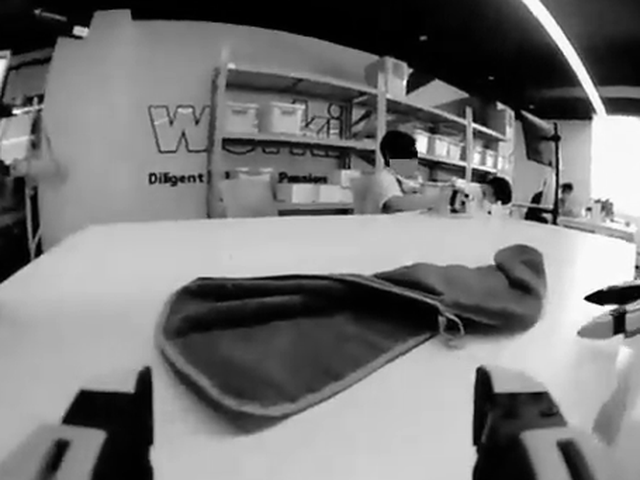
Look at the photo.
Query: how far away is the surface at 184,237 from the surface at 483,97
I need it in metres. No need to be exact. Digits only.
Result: 5.7
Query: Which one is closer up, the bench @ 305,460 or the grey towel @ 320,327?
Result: bench
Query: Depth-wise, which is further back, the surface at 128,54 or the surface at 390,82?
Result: surface at 390,82
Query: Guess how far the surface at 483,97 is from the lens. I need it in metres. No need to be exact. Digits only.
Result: 4.5
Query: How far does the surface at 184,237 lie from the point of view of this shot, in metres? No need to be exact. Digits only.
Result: 0.8
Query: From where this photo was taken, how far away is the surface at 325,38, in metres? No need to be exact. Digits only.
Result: 2.9
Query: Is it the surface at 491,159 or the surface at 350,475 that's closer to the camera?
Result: surface at 350,475
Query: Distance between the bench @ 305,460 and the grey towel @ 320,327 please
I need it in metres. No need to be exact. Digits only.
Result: 0.2
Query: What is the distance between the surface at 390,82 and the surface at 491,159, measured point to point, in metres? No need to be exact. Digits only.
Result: 2.3
